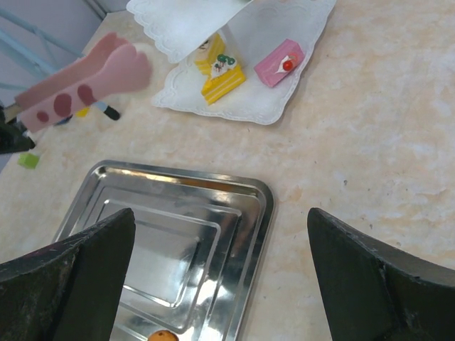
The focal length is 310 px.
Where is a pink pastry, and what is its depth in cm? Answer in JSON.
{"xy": [278, 62], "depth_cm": 42.9}
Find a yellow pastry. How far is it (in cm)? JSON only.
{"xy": [222, 74], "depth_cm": 46.5}
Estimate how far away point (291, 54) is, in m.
0.425
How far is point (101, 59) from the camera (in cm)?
28.3
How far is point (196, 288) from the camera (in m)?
0.359
